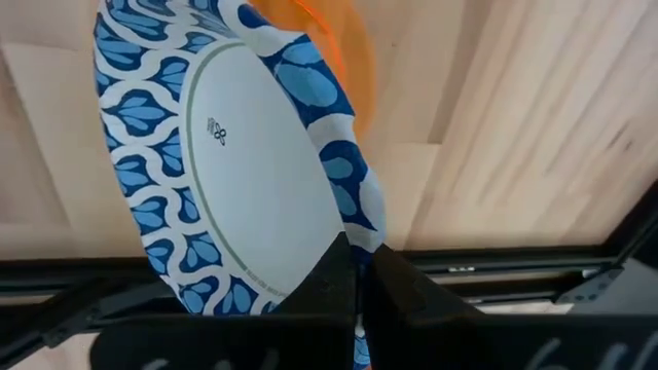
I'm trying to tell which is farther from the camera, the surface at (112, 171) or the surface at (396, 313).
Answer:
surface at (112, 171)
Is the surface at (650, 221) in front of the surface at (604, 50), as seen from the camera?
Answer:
No
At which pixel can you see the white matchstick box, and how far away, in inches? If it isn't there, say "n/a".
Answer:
n/a
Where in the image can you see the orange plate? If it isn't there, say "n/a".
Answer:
(344, 46)
